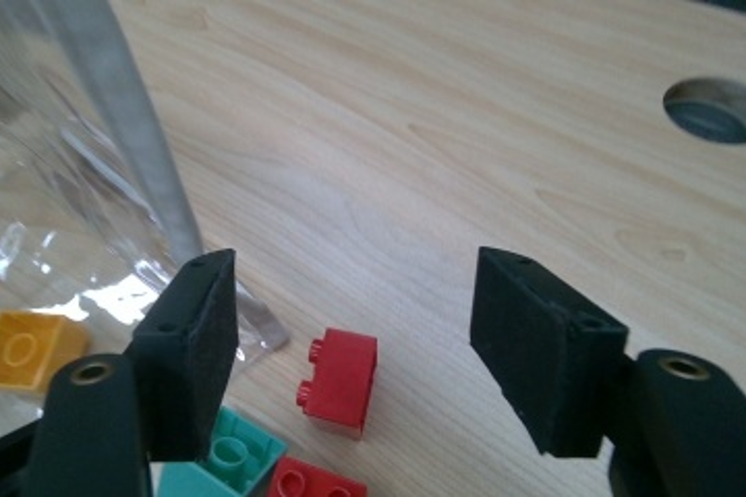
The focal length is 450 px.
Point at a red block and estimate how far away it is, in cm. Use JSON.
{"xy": [334, 396], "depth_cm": 15.2}
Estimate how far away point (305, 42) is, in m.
0.297
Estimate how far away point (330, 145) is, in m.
0.249
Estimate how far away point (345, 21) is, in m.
0.303
